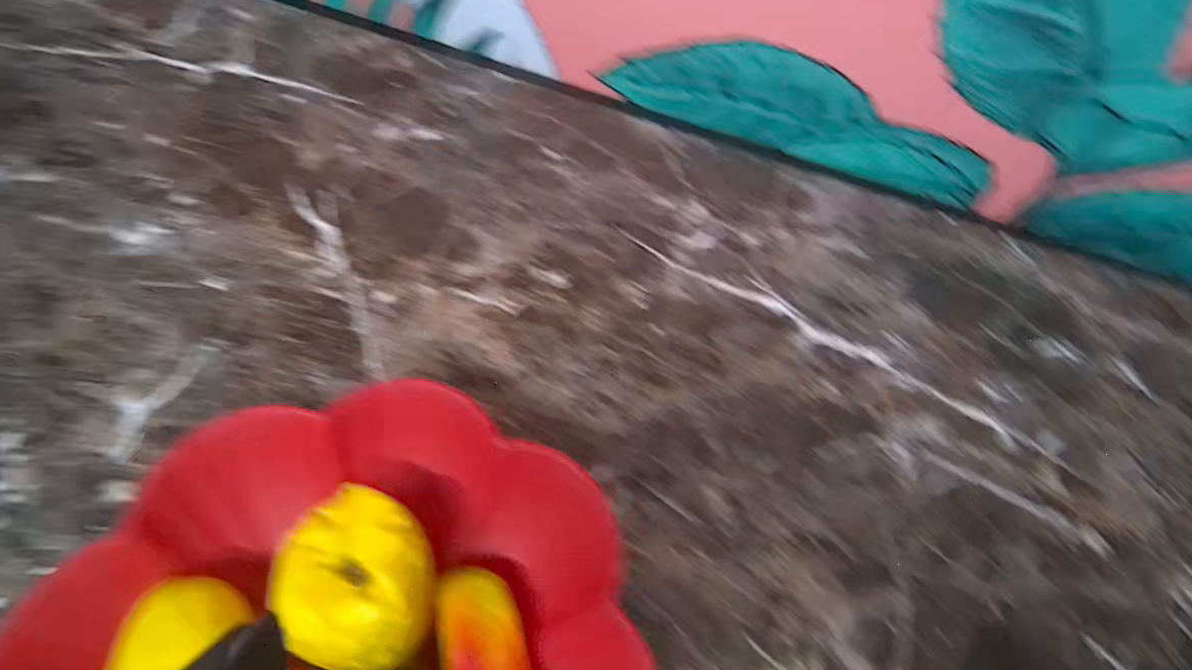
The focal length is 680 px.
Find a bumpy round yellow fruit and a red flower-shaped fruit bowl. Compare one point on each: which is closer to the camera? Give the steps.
Bumpy round yellow fruit: pixel (354, 559), depth ≈ 27.1 cm
Red flower-shaped fruit bowl: pixel (515, 512), depth ≈ 32.5 cm
Compare the depths: 27.1 < 32.5
Answer: bumpy round yellow fruit
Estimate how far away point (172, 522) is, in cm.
29.7
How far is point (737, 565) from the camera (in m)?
0.353
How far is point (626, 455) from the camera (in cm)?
38.1
